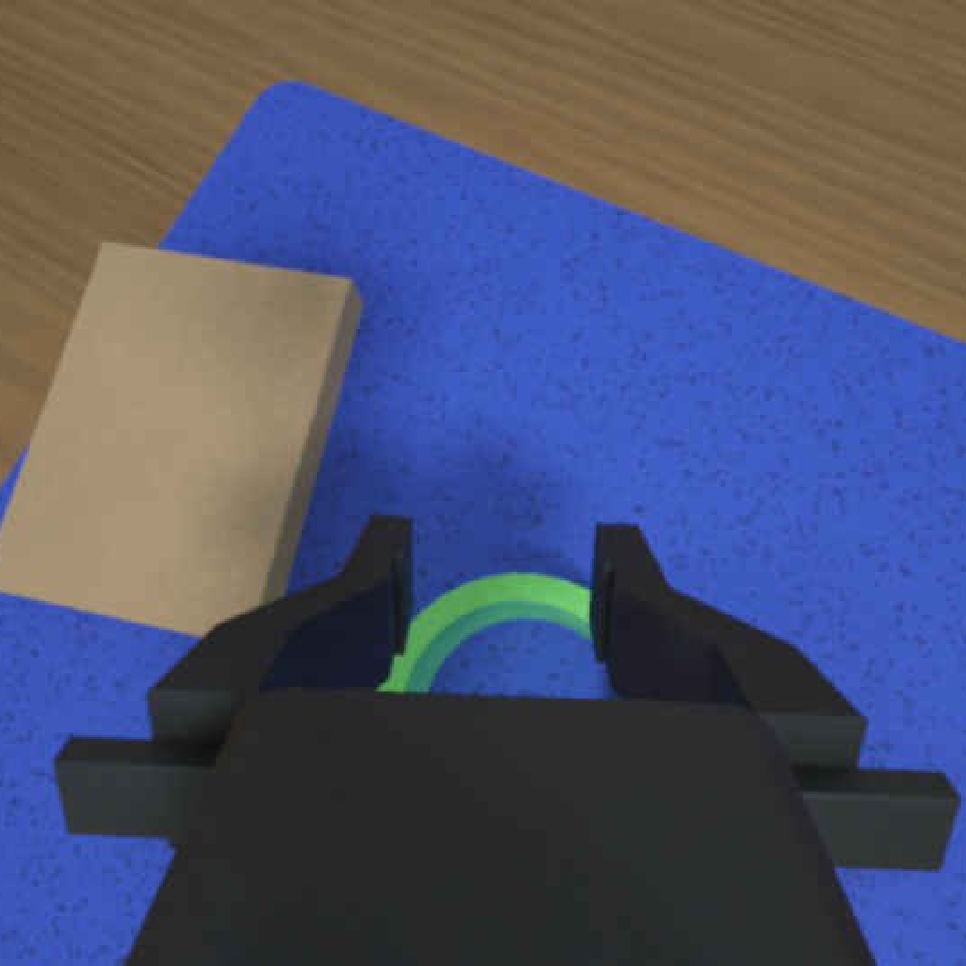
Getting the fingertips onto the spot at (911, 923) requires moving 0.137 m to the right, 0.163 m down and 0.062 m forward.
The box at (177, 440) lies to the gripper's left.
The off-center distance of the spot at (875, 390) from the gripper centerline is 0.144 m to the right.
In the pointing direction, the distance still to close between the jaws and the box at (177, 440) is 0.159 m.
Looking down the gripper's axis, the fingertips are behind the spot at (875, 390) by 0.177 m.
